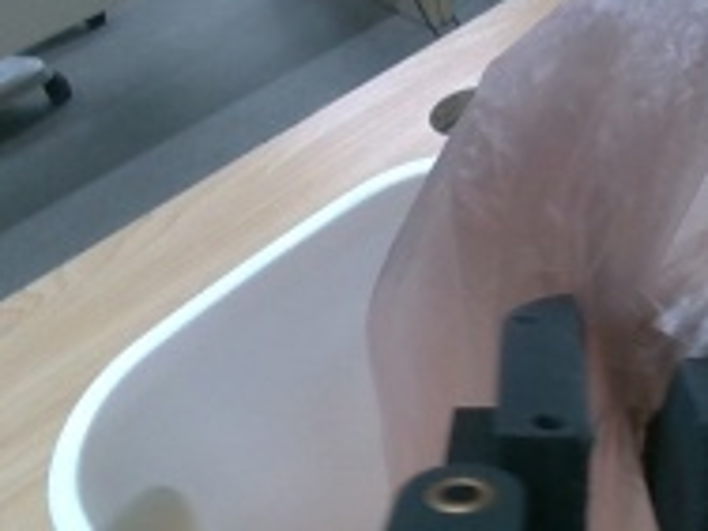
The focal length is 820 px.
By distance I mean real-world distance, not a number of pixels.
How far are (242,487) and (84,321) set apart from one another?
27.3 cm

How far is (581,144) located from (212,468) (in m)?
0.138

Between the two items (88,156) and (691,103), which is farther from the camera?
(88,156)

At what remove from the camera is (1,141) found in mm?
1947

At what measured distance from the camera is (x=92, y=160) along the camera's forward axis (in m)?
1.785

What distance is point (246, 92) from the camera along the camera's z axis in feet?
5.917

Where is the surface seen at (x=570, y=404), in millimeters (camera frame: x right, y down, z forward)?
(21, 13, 76)

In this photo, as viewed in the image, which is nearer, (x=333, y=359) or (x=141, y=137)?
(x=333, y=359)

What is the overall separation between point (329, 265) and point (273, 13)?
1939mm

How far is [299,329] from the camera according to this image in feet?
0.676

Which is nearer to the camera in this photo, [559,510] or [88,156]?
[559,510]

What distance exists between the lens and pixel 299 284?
20.1 cm

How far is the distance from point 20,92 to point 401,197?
6.248 ft

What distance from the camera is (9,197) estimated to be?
1773 mm

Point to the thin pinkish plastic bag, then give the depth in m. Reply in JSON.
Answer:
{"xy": [672, 167], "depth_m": 0.085}

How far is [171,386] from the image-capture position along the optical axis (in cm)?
19.0

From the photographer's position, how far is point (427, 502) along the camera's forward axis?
0.225ft

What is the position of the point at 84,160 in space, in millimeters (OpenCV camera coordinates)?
(-520, -206, 1794)
